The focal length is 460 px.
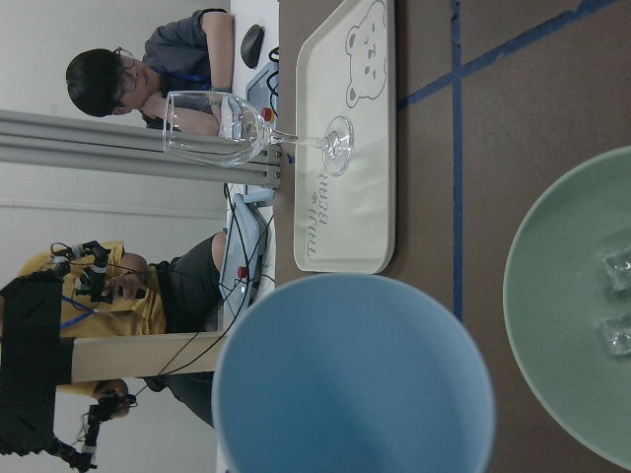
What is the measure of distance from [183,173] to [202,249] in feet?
2.859

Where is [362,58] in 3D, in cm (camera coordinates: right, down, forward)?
(5.1, -19.8, 50.2)

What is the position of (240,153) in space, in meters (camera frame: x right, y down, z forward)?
(-0.079, -0.089, 0.478)

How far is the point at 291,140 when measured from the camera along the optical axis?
513mm

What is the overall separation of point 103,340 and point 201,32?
0.939 meters

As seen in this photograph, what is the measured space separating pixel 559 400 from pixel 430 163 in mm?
226

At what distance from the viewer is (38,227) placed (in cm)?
215.9

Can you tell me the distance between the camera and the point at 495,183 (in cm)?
33.5

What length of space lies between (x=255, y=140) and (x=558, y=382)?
354mm

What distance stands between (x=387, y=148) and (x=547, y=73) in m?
0.161

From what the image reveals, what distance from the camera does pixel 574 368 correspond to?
24.0 centimetres

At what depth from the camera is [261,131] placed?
480 mm

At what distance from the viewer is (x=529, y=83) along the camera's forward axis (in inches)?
12.25

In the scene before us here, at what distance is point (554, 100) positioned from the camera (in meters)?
0.294

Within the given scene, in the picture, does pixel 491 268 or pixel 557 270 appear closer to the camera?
pixel 557 270

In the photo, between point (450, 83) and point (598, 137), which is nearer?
point (598, 137)

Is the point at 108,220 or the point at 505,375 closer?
the point at 505,375

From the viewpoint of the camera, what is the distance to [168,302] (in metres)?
1.581

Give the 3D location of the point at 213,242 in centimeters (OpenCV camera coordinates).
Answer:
(-32.1, 1.2, 143.8)

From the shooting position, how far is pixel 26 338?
1.066 metres

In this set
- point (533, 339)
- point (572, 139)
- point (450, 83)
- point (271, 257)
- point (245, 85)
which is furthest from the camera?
point (245, 85)

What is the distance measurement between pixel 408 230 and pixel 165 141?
0.847ft

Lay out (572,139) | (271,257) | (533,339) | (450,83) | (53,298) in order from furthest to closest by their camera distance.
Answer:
(53,298) → (271,257) → (450,83) → (572,139) → (533,339)
